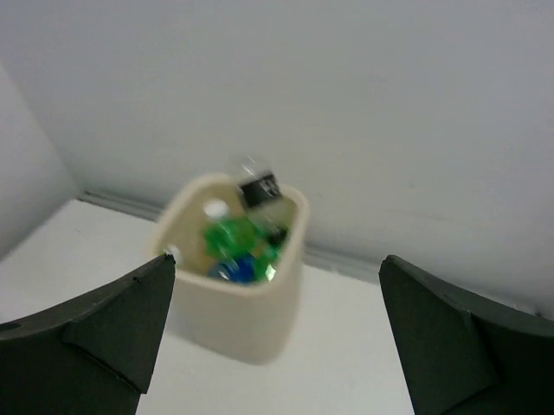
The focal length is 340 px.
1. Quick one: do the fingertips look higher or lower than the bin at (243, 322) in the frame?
Higher.
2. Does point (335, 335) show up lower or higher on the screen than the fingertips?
Lower.
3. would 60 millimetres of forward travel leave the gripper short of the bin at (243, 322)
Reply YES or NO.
YES.
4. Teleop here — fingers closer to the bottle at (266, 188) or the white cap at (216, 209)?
The bottle.
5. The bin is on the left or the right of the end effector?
Left.
